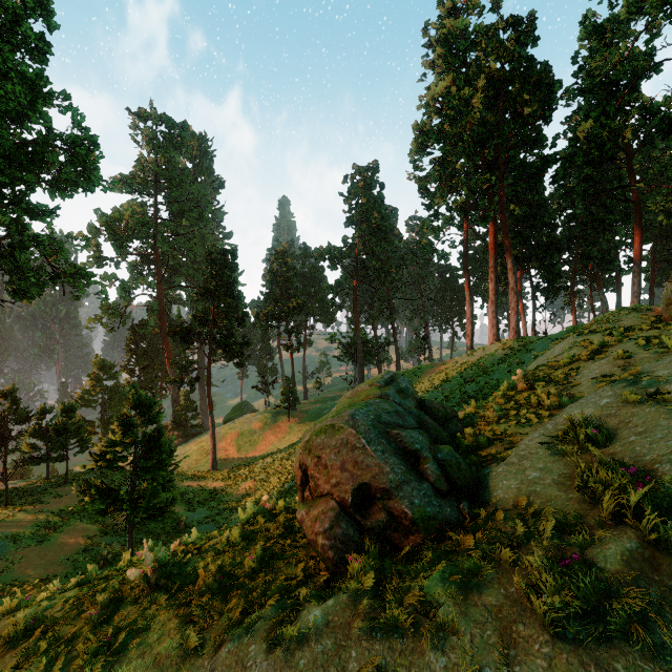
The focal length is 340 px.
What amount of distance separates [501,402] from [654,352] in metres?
3.74

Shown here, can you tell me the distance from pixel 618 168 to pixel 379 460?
3840 centimetres

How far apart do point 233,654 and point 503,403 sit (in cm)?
872

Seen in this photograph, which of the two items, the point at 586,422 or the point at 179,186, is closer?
the point at 586,422

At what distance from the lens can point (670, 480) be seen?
12.3ft

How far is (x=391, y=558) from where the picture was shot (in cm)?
480

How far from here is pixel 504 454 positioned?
6270mm

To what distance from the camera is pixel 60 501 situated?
73.0 ft

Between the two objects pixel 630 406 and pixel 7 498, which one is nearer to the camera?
pixel 630 406

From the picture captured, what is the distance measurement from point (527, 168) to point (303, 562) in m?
37.2

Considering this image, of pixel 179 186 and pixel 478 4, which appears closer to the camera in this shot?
pixel 478 4

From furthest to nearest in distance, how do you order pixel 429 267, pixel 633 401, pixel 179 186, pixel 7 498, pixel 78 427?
pixel 429 267, pixel 179 186, pixel 78 427, pixel 7 498, pixel 633 401

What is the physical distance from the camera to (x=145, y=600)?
5.42 metres

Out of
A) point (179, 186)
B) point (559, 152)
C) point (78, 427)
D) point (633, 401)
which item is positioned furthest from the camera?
point (179, 186)

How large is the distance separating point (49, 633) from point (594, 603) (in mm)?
7496

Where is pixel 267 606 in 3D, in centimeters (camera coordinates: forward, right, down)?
(444, -91, 357)

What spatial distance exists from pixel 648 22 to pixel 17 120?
136 feet

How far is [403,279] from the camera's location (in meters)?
66.1

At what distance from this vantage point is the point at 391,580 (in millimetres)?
4184

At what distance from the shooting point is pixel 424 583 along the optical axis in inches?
153

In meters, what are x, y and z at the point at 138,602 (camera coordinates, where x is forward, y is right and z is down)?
(5.46, -3.21, 4.32)

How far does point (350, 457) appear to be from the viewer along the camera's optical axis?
565 cm

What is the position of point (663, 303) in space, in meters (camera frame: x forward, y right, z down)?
(11.27, 10.97, -1.07)
